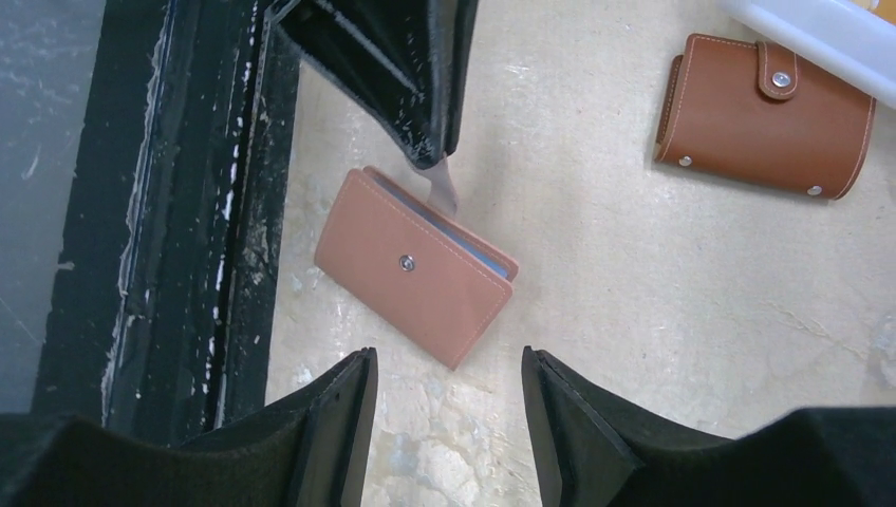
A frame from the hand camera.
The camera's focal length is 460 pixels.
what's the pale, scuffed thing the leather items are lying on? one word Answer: Surface
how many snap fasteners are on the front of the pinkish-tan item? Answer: There is one snap on its front.
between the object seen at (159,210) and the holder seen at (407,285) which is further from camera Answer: The object seen at (159,210).
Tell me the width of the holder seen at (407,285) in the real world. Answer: 7 centimeters.
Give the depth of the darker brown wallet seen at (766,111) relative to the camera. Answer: 26 centimeters.
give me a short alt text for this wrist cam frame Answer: A top-down view of leather goods on a worn pale surface, with black gripper parts at the edges.
